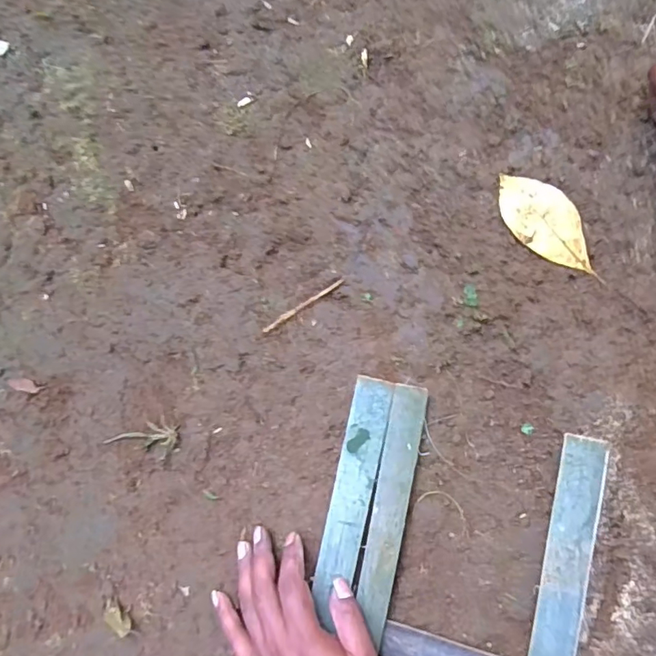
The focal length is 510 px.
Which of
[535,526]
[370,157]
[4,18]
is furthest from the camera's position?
[4,18]

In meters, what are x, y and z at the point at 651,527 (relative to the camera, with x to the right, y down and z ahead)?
(0.258, 0.159, 0.405)

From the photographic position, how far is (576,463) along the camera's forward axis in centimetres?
39.9

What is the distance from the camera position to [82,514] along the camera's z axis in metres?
0.49

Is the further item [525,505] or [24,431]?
[24,431]

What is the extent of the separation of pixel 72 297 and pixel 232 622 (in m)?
0.33

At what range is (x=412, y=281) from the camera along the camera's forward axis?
451 millimetres

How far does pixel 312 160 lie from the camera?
1.547 ft

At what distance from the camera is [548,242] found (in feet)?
1.42

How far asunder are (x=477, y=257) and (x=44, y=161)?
16.95 inches

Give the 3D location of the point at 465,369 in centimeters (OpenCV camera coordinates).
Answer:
(12.0, 3.6, 44.3)

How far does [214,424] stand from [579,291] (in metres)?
0.34

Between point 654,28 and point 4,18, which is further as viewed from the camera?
point 4,18

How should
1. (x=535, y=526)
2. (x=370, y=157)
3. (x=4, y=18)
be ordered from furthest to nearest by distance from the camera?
(x=4, y=18), (x=370, y=157), (x=535, y=526)

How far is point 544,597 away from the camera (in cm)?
39.6

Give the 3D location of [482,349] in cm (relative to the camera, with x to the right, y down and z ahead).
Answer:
(13.4, 1.8, 43.9)

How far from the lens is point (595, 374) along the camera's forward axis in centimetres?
42.2

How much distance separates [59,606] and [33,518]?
0.287 ft

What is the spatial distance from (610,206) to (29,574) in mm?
631

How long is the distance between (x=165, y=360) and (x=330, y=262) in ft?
0.60

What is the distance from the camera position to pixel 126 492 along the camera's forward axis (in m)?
0.48

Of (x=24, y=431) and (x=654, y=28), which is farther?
(x=24, y=431)

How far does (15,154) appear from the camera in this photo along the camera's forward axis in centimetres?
51.4
